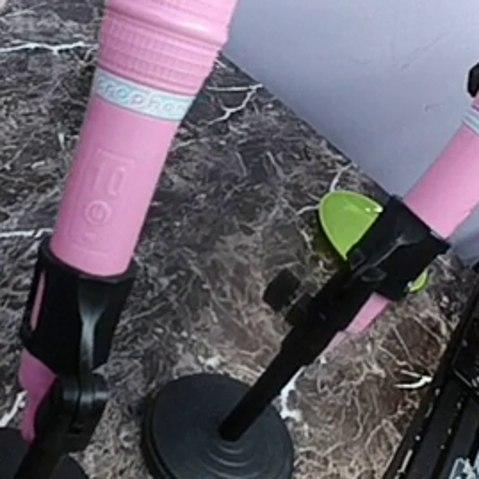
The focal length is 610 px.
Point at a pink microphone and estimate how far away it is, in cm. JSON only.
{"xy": [170, 8], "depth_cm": 18.9}
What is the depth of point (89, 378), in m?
0.21
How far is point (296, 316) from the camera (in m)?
0.33
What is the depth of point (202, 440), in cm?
39.4
